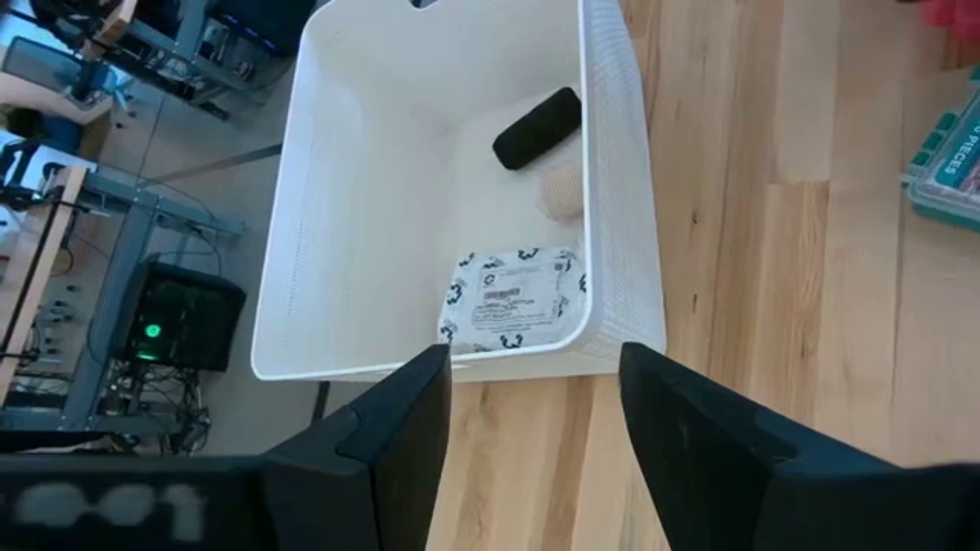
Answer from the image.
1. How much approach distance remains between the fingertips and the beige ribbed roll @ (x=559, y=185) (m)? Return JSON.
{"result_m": 0.427}
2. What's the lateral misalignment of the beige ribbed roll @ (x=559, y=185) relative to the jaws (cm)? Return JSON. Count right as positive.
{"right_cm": 5.7}
